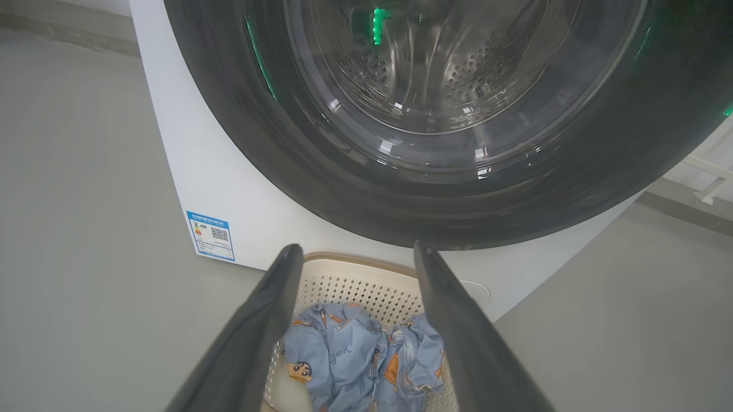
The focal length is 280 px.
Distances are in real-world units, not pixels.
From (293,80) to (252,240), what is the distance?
0.27m

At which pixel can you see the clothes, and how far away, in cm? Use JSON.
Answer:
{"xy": [343, 360], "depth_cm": 37.3}

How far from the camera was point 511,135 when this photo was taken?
0.31 meters

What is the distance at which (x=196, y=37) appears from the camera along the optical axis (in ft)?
0.77

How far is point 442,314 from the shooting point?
0.09 m

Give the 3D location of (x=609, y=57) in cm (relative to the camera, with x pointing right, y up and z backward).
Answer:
(20.8, 12.0, -23.2)

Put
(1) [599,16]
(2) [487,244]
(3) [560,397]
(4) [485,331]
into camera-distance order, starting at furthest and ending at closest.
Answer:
(3) [560,397]
(2) [487,244]
(1) [599,16]
(4) [485,331]

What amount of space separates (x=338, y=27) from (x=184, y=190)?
30.1 centimetres

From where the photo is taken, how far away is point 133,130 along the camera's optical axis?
2.360ft

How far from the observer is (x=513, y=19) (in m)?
0.25

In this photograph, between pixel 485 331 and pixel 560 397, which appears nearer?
pixel 485 331

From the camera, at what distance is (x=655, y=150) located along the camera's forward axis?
0.24m

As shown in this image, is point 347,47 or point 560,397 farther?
point 560,397

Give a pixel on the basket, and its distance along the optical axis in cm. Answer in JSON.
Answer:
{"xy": [354, 281], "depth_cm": 45.5}

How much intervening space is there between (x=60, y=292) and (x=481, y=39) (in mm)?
665

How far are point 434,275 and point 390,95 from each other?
26.0 centimetres

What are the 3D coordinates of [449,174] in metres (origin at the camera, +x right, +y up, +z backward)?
(0.095, 0.027, -0.323)

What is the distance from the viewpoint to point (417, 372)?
36.2 cm

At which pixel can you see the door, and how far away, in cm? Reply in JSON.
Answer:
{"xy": [286, 143], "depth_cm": 29.2}

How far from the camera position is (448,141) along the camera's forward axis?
12.87 inches
